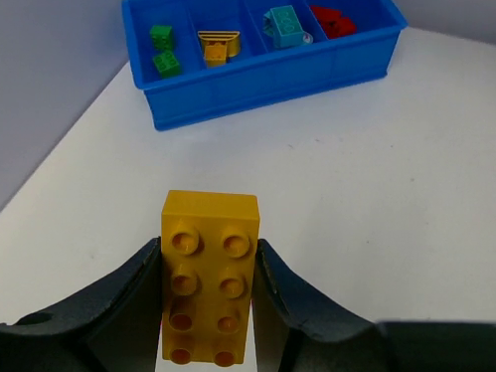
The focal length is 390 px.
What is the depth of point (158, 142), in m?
0.523
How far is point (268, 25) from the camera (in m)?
0.595
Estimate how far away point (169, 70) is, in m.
0.564
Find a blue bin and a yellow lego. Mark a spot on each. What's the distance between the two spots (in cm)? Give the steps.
Blue bin: at (231, 1), depth ≈ 59.3 cm
Yellow lego: at (209, 228), depth ≈ 12.4 cm
Gap in the image plane ≈ 31.4 cm
Depth gap = 59.3 - 12.4 = 46.9 cm
Total distance = sqrt(gap in the image plane^2 + depth gap^2) = sqrt(31.4^2 + 46.9^2) = 56.4 cm
